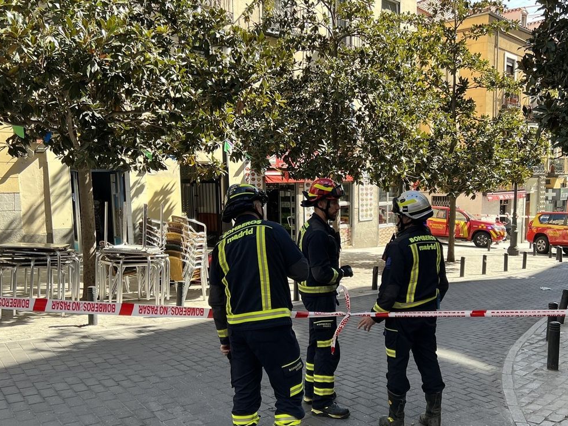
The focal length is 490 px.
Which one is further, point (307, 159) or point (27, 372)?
point (307, 159)

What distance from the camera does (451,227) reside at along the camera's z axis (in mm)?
15661

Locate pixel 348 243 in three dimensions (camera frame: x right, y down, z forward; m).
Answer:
(2.64, 1.27, 20.05)

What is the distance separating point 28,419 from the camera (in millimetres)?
4198

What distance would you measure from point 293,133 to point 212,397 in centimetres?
699

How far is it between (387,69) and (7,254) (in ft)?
26.9

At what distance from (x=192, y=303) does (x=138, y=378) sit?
3613 millimetres

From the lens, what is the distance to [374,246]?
829 inches

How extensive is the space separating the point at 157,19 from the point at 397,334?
641 cm

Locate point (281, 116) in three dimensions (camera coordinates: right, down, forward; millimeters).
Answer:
(-54, -2071, 10622)

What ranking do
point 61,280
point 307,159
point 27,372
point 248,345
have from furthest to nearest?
point 307,159 > point 61,280 > point 27,372 > point 248,345

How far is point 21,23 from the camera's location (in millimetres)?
6254

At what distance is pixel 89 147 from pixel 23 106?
0.89 m

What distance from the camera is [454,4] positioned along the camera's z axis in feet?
48.0

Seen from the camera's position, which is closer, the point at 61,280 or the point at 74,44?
the point at 74,44

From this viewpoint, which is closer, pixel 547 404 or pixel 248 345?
pixel 248 345

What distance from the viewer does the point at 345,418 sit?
4.25 metres

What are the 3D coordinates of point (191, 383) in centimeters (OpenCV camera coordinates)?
(-92, 172, 504)

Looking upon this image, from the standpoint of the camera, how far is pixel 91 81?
633 cm

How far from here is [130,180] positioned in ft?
44.9

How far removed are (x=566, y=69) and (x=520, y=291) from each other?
5954 millimetres

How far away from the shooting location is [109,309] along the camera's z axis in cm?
525

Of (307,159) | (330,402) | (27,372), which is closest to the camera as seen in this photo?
(330,402)
